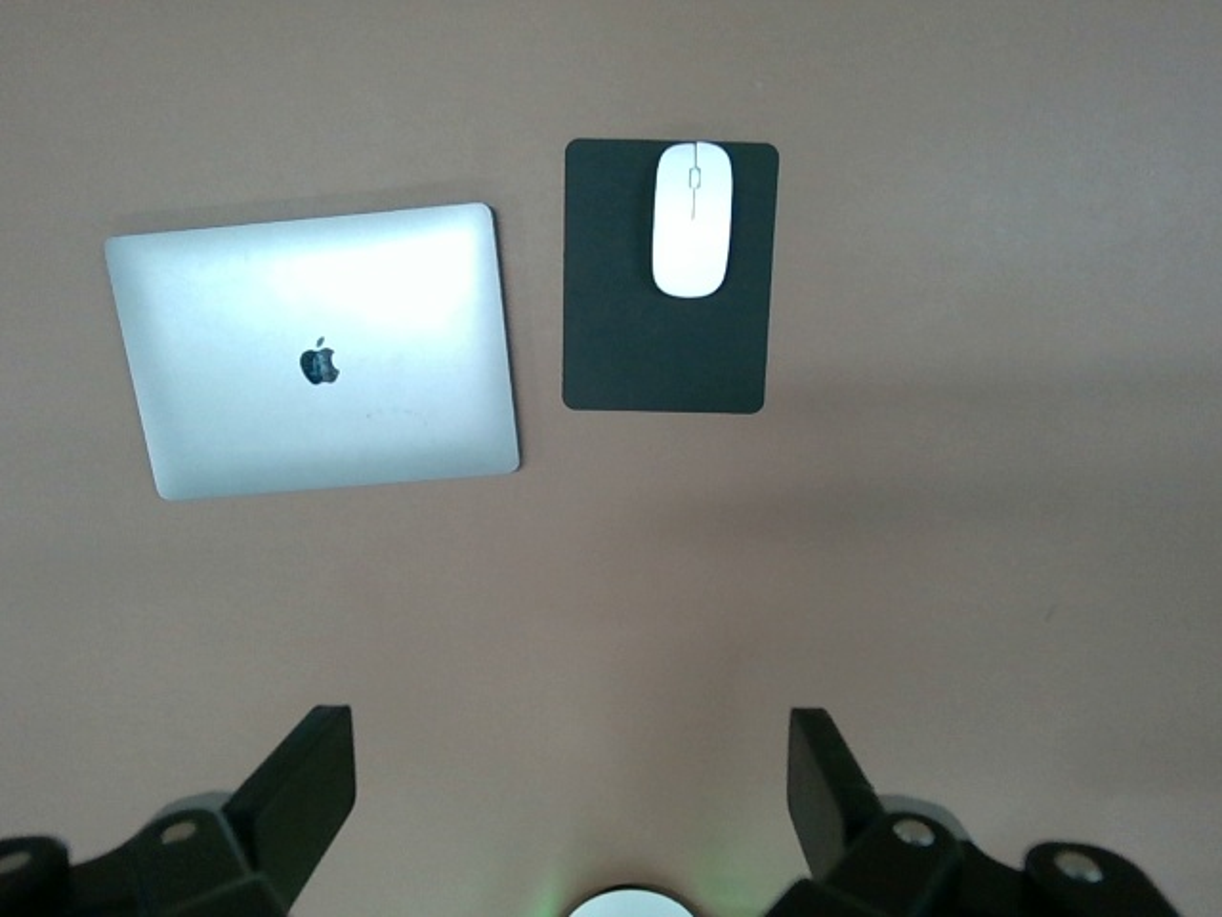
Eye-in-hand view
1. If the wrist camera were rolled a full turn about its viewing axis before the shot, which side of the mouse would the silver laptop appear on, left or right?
left
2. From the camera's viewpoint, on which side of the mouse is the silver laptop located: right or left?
left
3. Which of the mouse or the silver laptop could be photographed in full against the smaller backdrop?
the mouse
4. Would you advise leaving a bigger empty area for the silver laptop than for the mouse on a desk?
yes
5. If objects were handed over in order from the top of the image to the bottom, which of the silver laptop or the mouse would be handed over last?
the silver laptop
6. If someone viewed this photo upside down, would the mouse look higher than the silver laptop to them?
no
